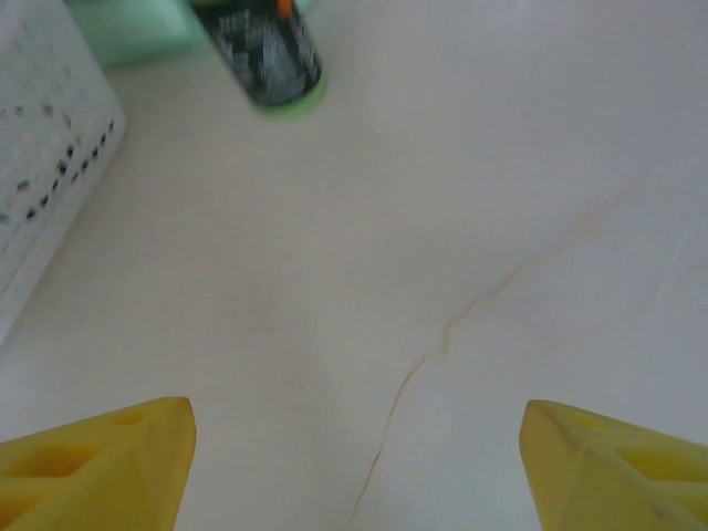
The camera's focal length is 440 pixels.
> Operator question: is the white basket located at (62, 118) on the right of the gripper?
Nope
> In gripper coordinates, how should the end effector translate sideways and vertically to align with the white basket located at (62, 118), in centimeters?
Go 16.5 centimeters to the left and 3.7 centimeters up.
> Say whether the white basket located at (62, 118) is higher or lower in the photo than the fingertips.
The white basket located at (62, 118) is higher in the photo.
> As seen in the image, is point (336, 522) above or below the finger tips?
Point (336, 522) appears below the finger tips in the image.
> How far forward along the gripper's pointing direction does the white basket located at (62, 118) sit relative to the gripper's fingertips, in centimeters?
About 18.1 centimeters along the axis.
